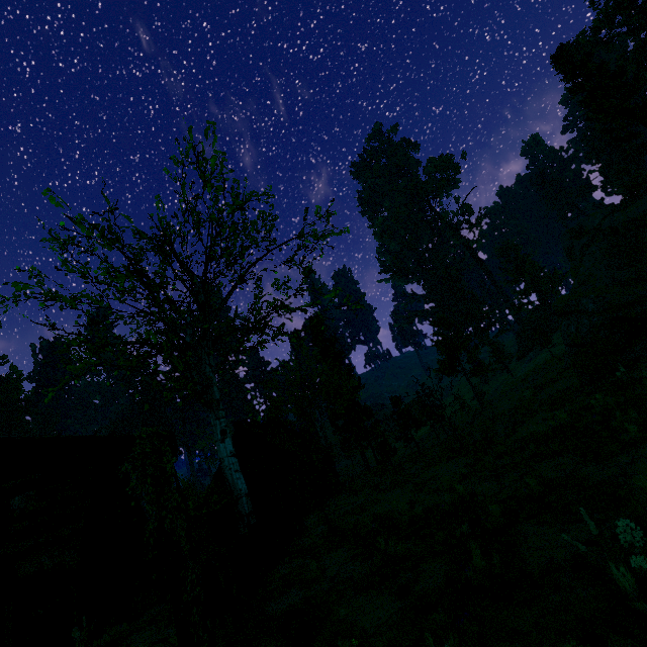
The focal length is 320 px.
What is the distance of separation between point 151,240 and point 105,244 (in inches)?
110

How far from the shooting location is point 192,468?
2566 inches

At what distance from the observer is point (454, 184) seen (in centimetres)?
6397

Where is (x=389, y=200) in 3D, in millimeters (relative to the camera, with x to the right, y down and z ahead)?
(15134, -28073, 73938)

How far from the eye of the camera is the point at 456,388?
7194cm

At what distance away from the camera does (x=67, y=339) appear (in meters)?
12.9

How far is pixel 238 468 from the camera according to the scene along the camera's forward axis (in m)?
11.9

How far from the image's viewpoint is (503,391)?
1318 inches

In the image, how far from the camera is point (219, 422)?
12422mm

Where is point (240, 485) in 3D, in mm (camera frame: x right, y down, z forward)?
(-2977, 5791, 11547)

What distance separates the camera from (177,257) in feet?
50.6

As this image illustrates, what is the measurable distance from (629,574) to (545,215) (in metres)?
84.1

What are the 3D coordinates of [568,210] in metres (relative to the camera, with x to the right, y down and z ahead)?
(49.59, -22.80, 65.44)

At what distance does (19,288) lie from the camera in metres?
9.64

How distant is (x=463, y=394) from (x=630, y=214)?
45.2 m

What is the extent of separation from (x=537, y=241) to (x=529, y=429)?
263 ft
